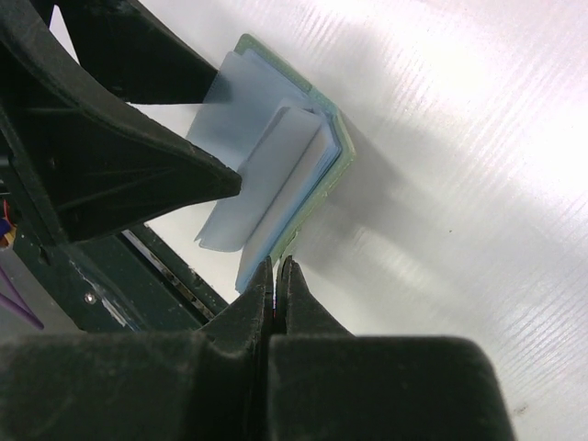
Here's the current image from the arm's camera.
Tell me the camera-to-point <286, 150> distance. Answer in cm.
Roughly 18.7 centimeters
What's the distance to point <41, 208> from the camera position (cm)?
Roughly 12.5 centimeters
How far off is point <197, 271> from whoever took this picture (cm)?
Roughly 28.4 centimeters
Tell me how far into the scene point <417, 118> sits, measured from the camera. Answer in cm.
Roughly 19.4 centimeters
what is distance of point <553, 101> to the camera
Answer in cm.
Roughly 16.6 centimeters
